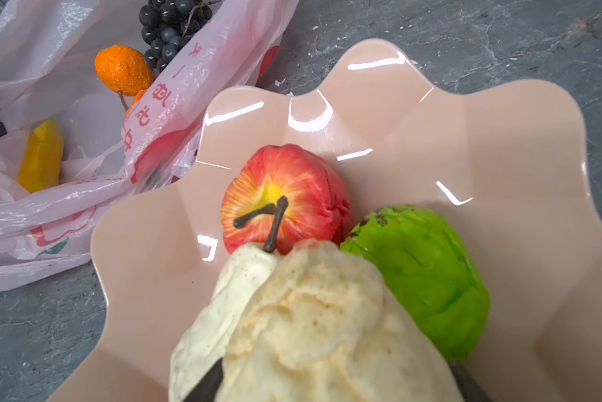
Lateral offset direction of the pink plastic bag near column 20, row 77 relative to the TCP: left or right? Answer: Left
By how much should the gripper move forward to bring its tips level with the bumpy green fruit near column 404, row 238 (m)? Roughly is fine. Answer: ~0.04 m
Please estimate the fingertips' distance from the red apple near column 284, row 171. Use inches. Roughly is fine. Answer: ~3 in
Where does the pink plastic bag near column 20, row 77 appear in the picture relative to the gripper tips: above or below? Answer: Above
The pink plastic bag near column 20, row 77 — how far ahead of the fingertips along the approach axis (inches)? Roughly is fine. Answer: ~10 in
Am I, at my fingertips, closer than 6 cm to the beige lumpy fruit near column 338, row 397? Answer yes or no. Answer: Yes
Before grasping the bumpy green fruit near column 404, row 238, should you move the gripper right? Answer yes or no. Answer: Yes
